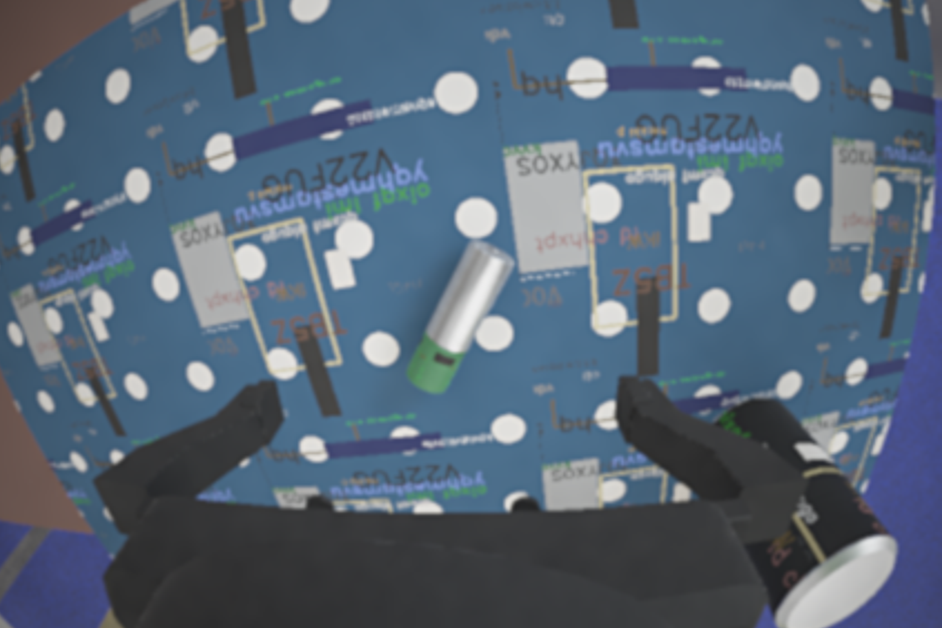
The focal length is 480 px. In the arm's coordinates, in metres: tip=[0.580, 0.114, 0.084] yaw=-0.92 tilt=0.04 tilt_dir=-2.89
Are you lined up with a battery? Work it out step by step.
Battery: at (459, 317)
Spot straight below the gripper: (457, 304)
Gap right in the picture ≈ 0.001 m
Gap up in the picture ≈ -0.006 m
Picture right, in the arm's axes = (cos(yaw), sin(yaw)) = (cos(-0.92), sin(-0.92)) = (0.606, -0.796)
Picture up, in the arm's axes = (-sin(yaw), cos(yaw)) = (0.796, 0.606)
Move = gap right × picture right + gap up × picture up = 0.001 × (0.606, -0.796) + (-0.006) × (0.796, 0.606) = (-0.004, -0.004) m
New position = tip + move = (0.580, 0.114) + (-0.004, -0.004) = (0.576, 0.110) m
Distance to move = √((-0.004)² + (-0.004)²) = 0.006 m
Lined up (within 0.02 m)? 0.006 < 0.02, so yes
